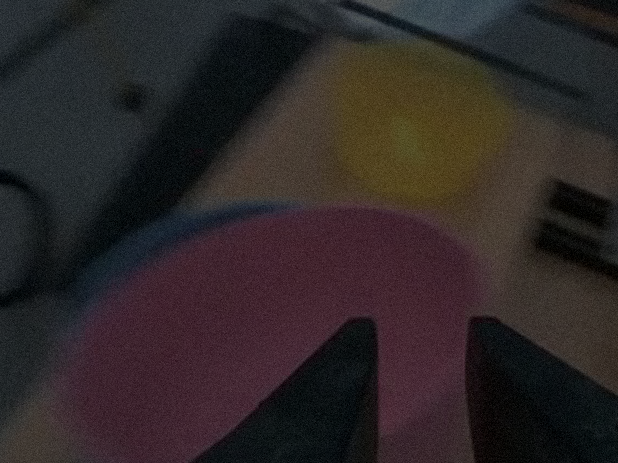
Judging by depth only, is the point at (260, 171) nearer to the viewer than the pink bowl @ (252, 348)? No.
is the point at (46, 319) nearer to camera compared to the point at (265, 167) No.
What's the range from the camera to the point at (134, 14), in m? 2.124 m.
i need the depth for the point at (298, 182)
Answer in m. 0.463 m.
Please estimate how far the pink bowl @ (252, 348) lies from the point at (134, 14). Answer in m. 1.994 m.
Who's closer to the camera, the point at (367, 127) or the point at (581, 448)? The point at (581, 448).
